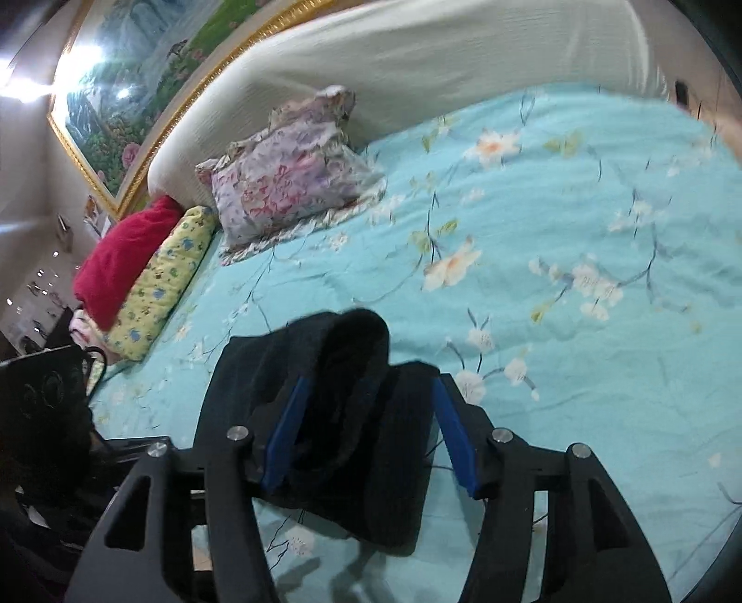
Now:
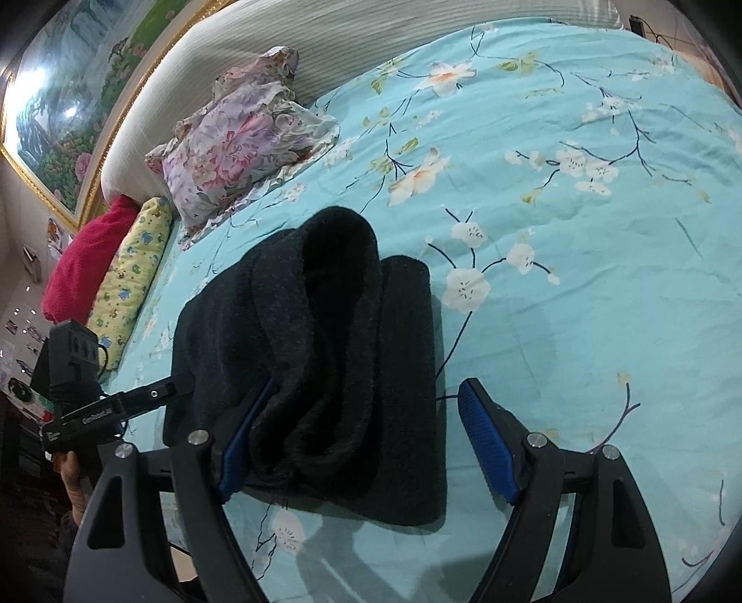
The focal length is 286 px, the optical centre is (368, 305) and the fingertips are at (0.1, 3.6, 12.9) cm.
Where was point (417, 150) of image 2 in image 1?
[455, 234]
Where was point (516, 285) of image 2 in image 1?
[506, 394]
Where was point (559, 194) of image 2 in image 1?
[564, 313]
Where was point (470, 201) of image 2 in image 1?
[489, 306]
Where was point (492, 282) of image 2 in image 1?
[488, 388]
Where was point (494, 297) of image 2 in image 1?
[487, 400]
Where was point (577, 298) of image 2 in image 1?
[549, 414]
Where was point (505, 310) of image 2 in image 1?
[493, 412]
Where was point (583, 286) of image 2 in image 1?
[556, 405]
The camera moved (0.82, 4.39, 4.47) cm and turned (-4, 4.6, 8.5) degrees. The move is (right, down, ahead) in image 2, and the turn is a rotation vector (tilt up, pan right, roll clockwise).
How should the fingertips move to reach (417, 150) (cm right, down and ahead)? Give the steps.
In image 1: (455, 234)
Lens distortion: too large to triangulate
Depth by eye ≈ 25.3 cm
Right of the camera ≈ 4.9 cm
Down from the camera ≈ -15.5 cm
Offset = (right, down, depth) - fingertips = (4.9, -15.5, 25.3) - (0.1, 3.6, 12.9) = (4.8, -19.1, 12.4) cm
Between the fingers? no
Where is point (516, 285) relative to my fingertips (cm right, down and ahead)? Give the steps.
In image 1: (506, 394)
Lens distortion: too large to triangulate
Depth by eye ≈ 13.2 cm
Right of the camera ≈ 7.6 cm
Down from the camera ≈ -1.0 cm
Offset = (right, down, depth) - fingertips = (7.6, -1.0, 13.2) - (0.1, 3.6, 12.9) = (7.5, -4.6, 0.3) cm
Between the fingers? no
